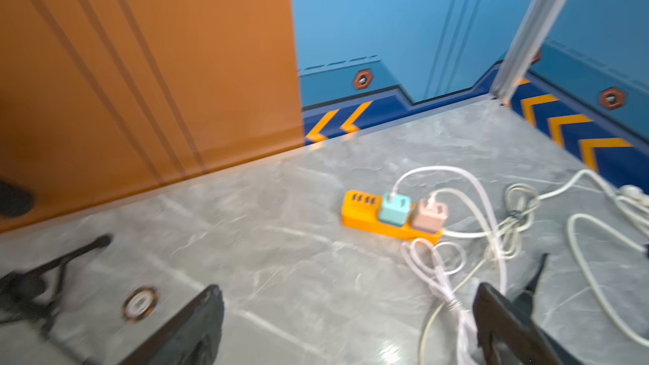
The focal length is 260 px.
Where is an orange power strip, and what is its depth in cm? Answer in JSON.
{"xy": [360, 219], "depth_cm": 40.7}
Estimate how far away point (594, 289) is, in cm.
37.8
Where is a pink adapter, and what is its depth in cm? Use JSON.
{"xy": [429, 214], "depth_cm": 36.2}
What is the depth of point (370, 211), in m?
0.412
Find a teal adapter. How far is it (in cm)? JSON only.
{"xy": [395, 207], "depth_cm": 37.1}
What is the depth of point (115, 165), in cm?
41.8
